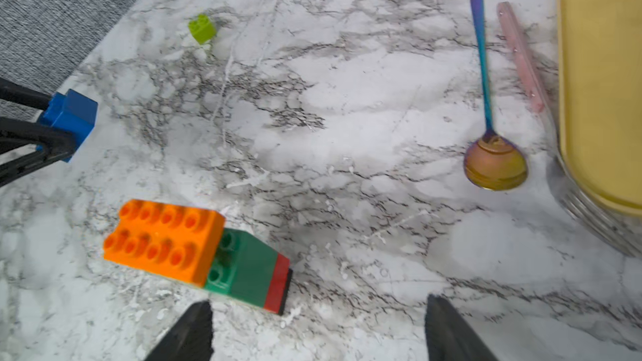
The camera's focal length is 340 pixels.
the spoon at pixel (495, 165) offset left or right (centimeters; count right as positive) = 12
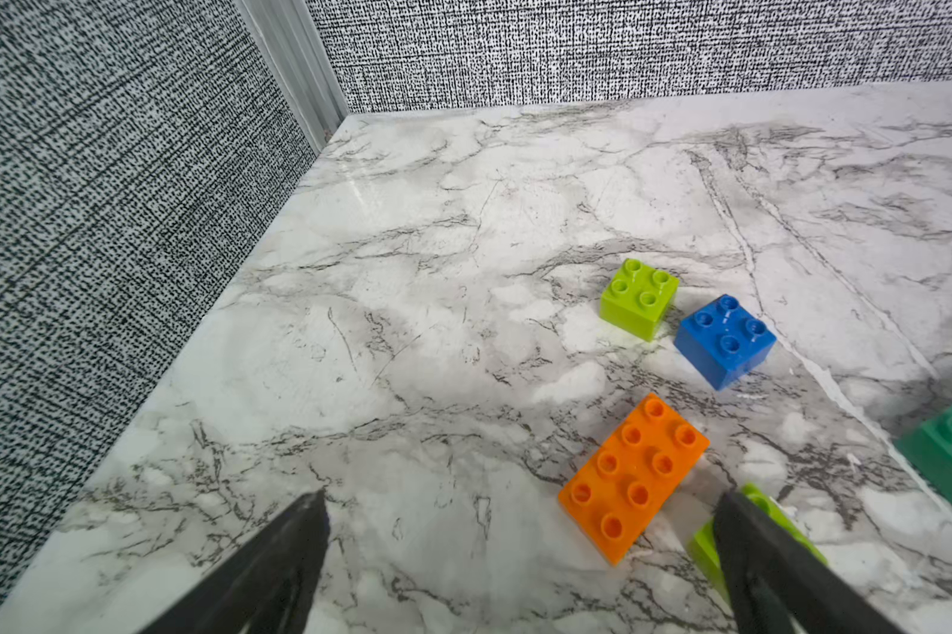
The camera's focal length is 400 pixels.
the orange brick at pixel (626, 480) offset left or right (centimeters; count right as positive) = 5
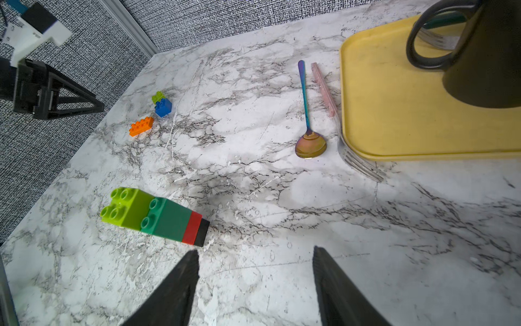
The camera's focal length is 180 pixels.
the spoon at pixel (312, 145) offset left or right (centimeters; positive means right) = 7
